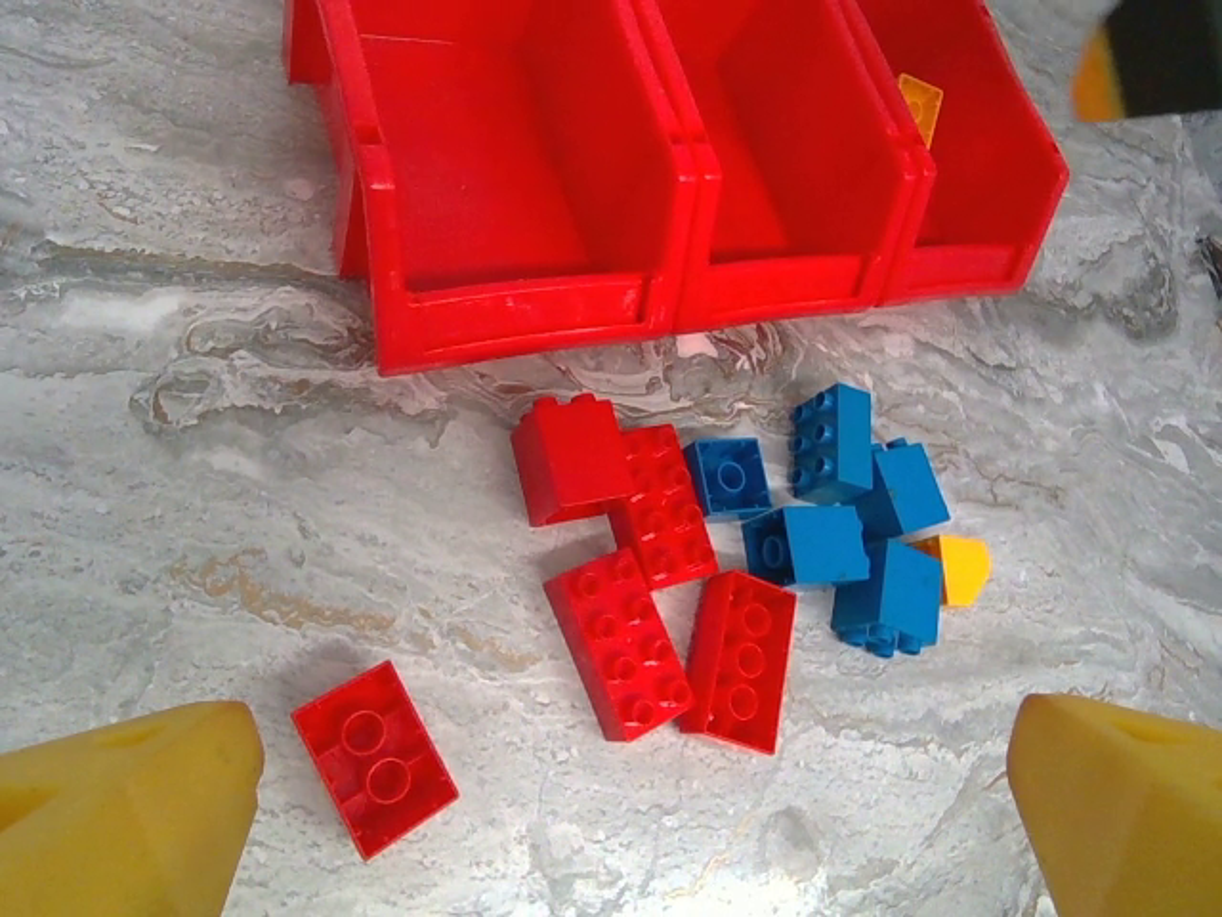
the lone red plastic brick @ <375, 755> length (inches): 1.9
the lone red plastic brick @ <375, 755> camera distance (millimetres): 227
